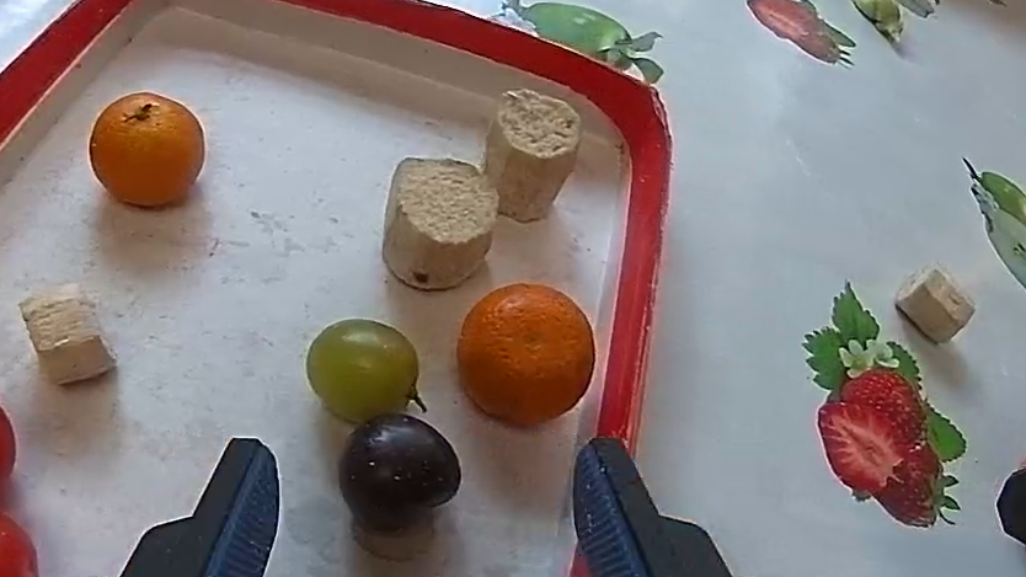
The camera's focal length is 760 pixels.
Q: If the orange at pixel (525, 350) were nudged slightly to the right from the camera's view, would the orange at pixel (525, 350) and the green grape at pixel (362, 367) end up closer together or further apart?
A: further apart
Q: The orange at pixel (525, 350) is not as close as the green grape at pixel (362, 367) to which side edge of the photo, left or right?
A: left
